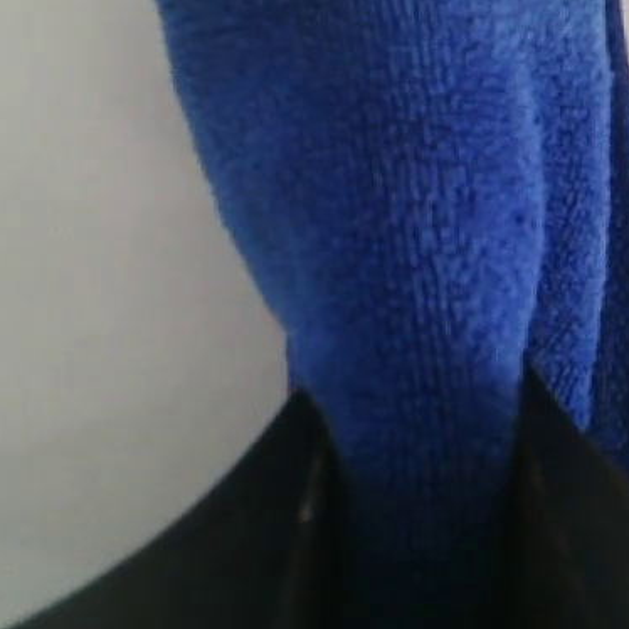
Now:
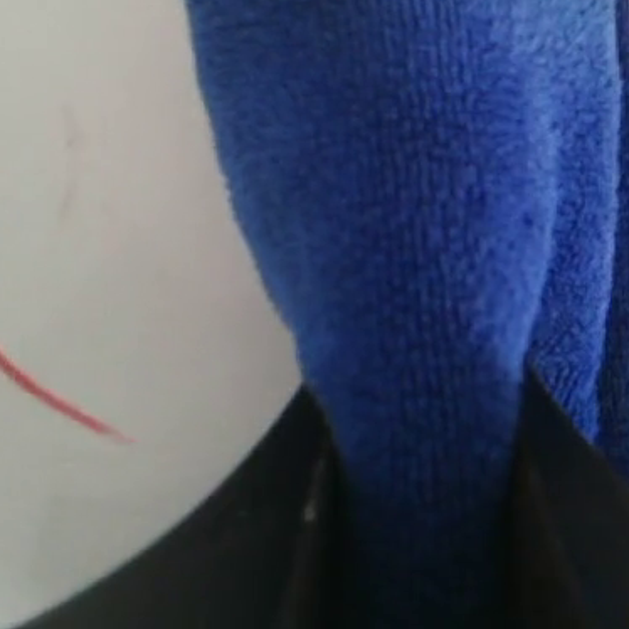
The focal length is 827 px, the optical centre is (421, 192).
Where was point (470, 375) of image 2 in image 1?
moved
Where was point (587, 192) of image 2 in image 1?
moved
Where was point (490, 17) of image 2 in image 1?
moved
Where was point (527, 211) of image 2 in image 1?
moved
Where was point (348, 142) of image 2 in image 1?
moved
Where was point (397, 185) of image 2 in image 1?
moved
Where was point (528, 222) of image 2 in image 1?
moved
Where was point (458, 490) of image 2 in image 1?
moved
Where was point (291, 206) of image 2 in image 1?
moved
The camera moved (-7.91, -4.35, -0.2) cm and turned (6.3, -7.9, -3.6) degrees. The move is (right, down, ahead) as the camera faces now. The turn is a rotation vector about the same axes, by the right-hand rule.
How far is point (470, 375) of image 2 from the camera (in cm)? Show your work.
Match in image 1: it moved, so can't triangulate
Estimated depth ≈ 8.8 cm
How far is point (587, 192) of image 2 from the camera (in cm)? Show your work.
Match in image 1: it moved, so can't triangulate
Estimated depth ≈ 12.4 cm
